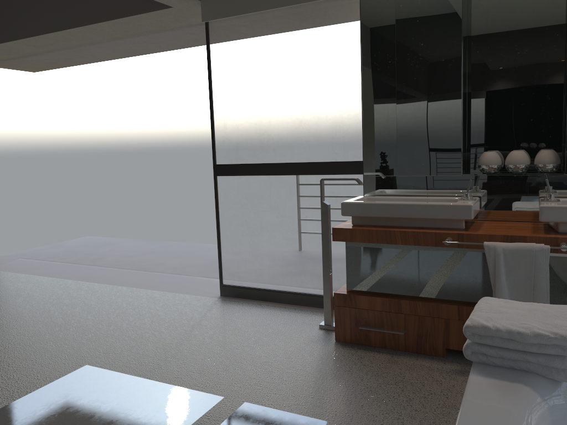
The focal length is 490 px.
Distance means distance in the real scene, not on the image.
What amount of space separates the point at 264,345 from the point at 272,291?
85cm

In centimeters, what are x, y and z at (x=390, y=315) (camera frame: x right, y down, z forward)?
(62, 62, 283)

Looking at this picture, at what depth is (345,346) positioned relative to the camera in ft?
9.61

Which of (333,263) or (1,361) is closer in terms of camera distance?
(1,361)

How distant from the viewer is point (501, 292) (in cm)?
243

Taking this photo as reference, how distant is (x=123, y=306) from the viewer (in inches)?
153

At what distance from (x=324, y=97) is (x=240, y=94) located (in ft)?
4.15

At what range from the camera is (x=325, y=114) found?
6036 millimetres

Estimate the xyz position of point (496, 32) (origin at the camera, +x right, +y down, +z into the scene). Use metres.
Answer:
(1.31, -1.07, 3.01)

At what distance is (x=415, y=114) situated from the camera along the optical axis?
3068 mm

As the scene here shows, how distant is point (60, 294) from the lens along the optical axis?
14.1 feet

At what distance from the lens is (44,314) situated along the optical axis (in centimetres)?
376

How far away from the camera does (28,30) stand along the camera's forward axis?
4601 mm

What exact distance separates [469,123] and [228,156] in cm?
400

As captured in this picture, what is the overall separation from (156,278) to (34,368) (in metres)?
1.94

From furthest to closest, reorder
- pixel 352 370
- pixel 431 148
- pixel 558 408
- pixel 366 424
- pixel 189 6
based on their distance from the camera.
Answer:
pixel 189 6 > pixel 431 148 > pixel 352 370 > pixel 366 424 > pixel 558 408

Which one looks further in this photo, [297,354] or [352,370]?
[297,354]

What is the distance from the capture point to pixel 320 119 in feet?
19.8

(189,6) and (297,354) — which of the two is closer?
(297,354)

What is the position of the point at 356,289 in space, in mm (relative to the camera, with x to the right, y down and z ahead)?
(440, 496, 2964)

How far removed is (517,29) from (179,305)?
3020mm

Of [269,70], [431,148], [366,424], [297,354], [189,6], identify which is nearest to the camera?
[366,424]

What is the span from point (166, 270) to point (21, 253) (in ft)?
7.94
